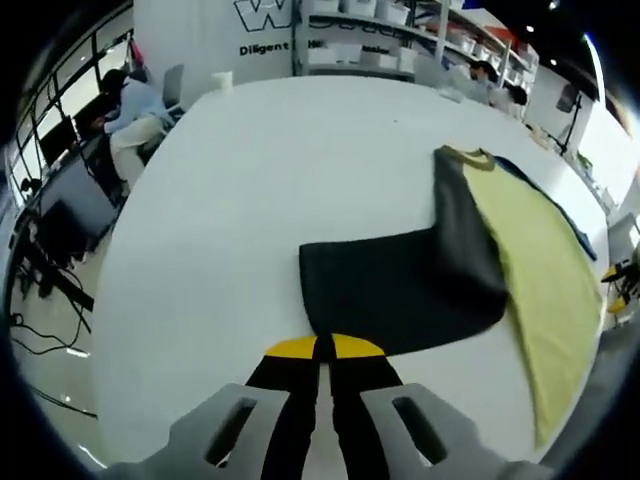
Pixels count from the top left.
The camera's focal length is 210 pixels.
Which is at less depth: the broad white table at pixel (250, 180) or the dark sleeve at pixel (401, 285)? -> the dark sleeve
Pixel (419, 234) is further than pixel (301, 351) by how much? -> approx. 3.8 in
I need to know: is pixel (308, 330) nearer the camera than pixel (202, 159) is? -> yes
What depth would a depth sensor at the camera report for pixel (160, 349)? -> approx. 4.5 in
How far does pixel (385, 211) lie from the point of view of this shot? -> approx. 8.3 in
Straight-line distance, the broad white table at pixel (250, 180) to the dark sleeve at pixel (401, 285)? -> approx. 7.8 in
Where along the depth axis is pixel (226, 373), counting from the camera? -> approx. 4.5 in
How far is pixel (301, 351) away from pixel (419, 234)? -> approx. 5.9 in
